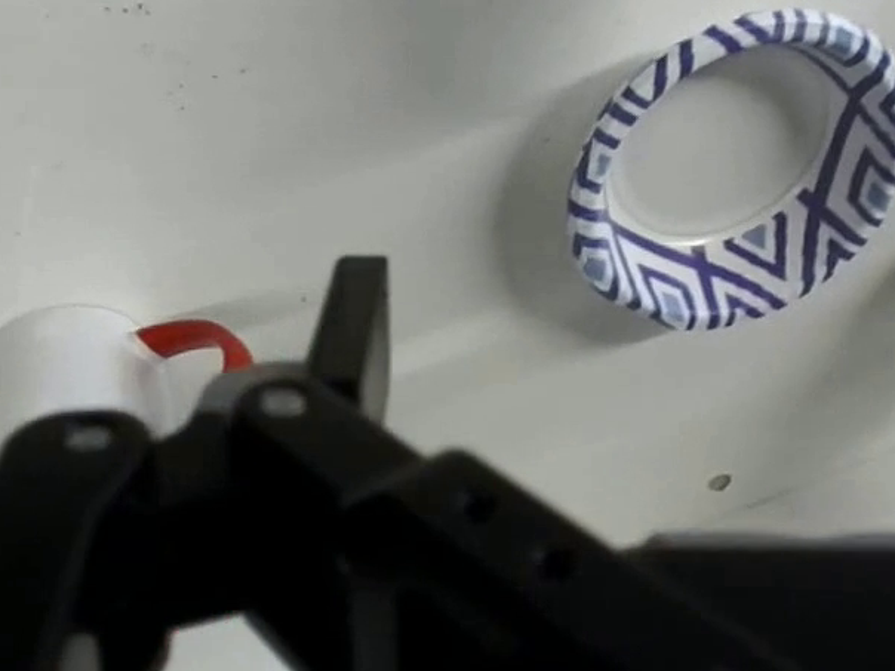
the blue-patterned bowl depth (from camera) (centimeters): 47.2
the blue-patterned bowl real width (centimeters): 14.9
